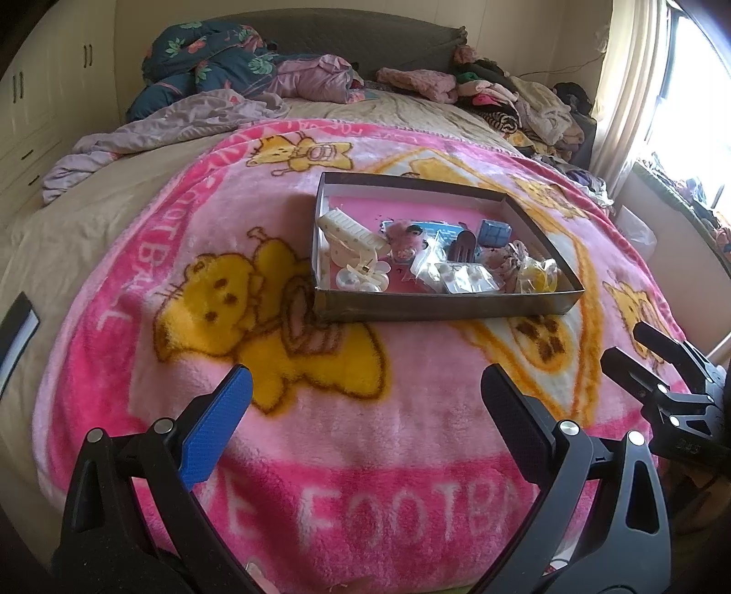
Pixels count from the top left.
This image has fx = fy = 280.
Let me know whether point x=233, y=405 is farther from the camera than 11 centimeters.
no
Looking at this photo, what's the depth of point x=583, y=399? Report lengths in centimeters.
21.0 centimeters
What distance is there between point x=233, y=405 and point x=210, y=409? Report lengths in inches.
0.6 inches
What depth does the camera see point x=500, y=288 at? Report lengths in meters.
0.284 meters
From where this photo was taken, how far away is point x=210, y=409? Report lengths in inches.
2.9 inches
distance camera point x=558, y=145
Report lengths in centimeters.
131.9 centimeters
